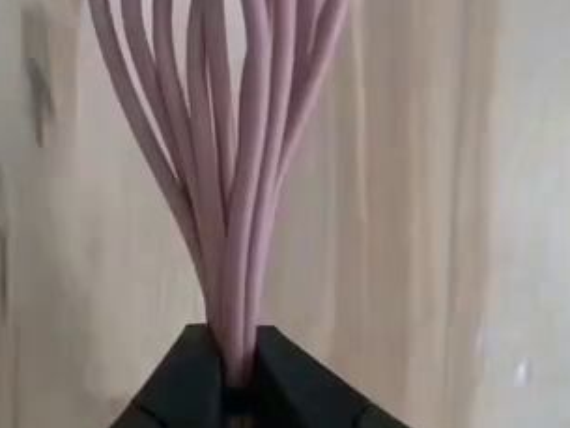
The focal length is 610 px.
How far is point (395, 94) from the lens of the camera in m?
0.154

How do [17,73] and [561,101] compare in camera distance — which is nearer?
[17,73]

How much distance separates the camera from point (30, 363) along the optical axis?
0.416ft

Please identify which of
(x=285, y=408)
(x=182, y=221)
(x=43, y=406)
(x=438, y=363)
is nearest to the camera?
(x=285, y=408)

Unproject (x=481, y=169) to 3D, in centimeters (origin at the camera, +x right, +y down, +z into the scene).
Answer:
(4.6, -1.0, 15.7)

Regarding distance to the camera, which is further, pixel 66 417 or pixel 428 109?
pixel 428 109

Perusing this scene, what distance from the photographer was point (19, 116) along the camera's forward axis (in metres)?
0.132

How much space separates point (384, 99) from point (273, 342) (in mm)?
78

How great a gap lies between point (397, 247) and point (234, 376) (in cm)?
6.9

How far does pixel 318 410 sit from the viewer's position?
7.3cm

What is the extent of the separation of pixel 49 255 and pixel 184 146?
0.178ft

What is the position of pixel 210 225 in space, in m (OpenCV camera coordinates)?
(-0.012, 0.002, 0.095)

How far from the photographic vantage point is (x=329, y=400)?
0.250 ft

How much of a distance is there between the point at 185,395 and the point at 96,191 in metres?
0.073

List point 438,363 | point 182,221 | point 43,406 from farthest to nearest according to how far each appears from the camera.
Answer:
point 438,363 > point 43,406 > point 182,221

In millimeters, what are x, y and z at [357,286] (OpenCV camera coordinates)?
(16, 17, 147)

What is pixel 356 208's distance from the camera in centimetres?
14.9

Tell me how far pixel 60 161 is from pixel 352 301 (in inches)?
2.96

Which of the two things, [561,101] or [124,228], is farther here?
[561,101]

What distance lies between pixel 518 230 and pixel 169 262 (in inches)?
3.34

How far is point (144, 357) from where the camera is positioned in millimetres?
133

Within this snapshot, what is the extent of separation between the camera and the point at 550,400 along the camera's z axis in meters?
0.155

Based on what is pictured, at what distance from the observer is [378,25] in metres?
0.155
